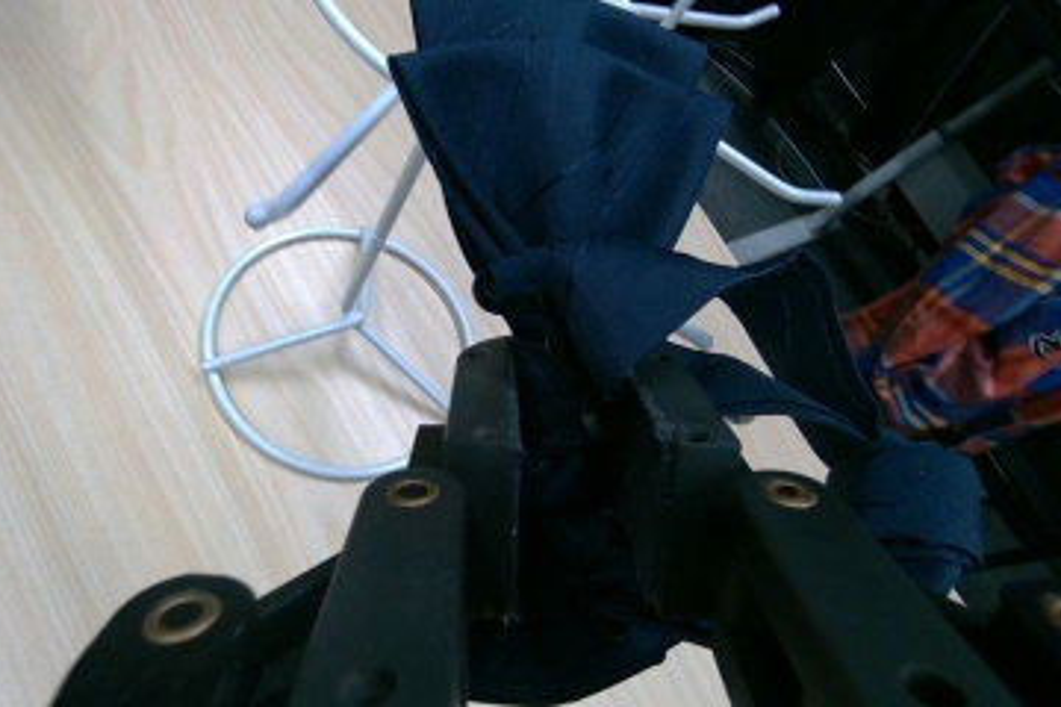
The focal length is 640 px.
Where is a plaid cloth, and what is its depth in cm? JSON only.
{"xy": [1015, 322], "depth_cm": 77.1}
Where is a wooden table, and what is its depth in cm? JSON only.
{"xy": [27, 296], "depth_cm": 27.4}
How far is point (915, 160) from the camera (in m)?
1.427
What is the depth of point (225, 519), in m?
0.273
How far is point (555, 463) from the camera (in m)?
0.098
